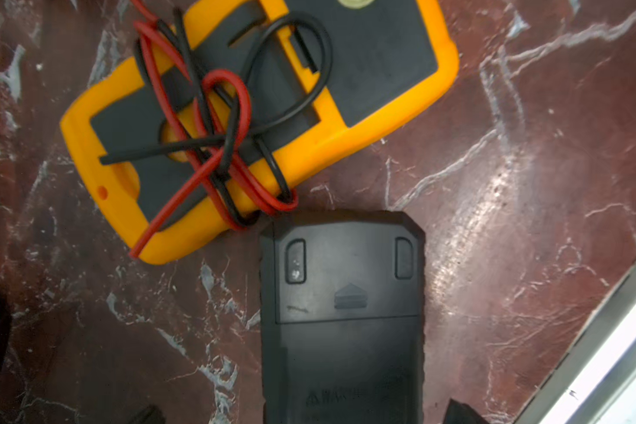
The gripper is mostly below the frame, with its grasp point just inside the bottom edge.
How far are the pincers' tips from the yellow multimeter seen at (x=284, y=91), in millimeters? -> 101
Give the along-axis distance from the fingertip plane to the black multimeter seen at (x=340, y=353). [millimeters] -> 19
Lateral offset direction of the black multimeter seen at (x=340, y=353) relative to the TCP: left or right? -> right
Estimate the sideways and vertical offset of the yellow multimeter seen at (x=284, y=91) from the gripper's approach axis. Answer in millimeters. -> left: 7; up: 89
